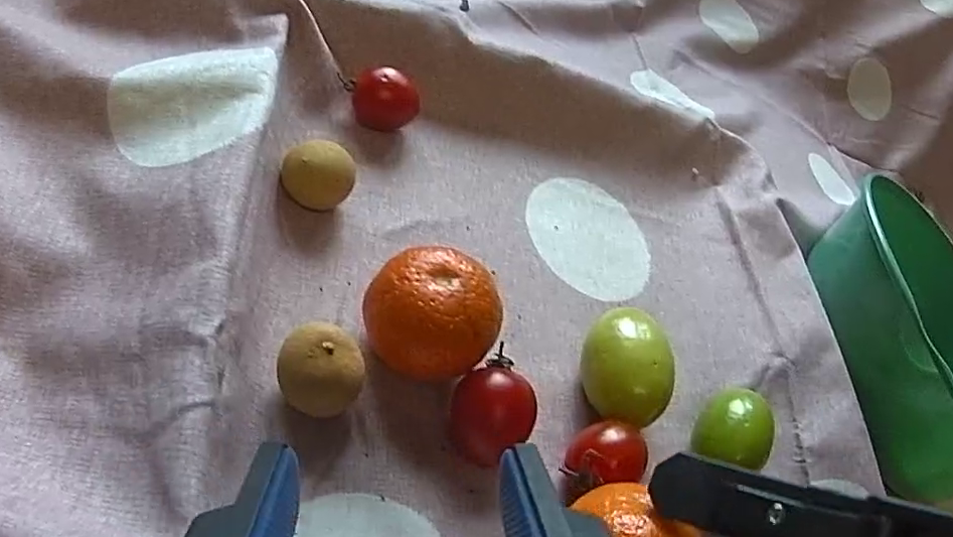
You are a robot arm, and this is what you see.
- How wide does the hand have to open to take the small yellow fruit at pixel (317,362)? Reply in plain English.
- roughly 2.5 centimetres
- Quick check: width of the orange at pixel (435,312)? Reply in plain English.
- The orange at pixel (435,312): about 4.1 centimetres.
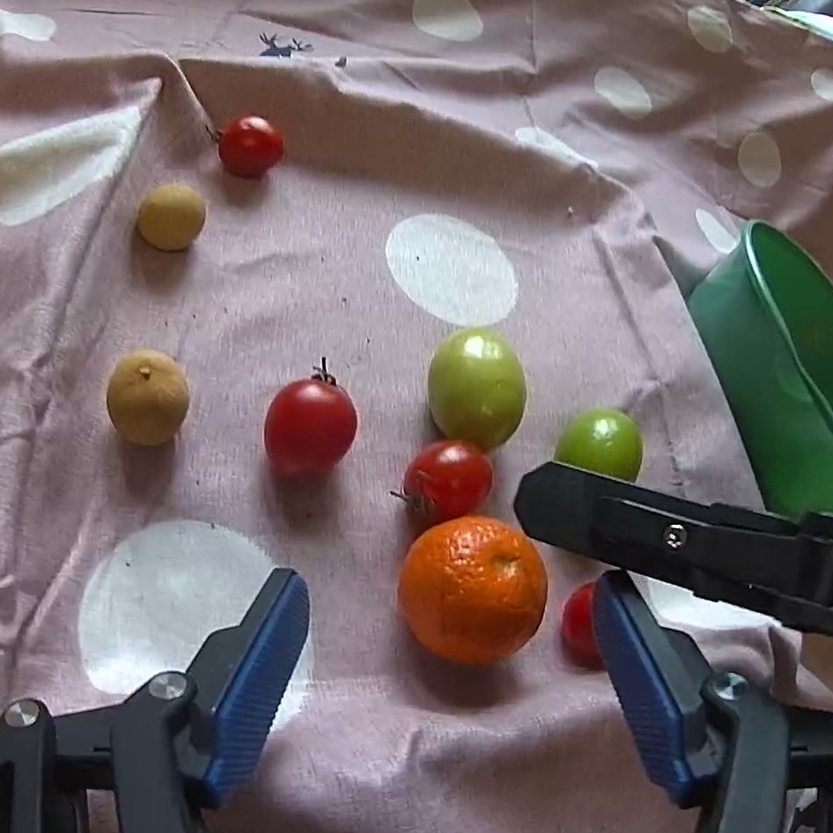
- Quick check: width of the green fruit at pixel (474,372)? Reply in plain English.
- The green fruit at pixel (474,372): about 3.3 centimetres.
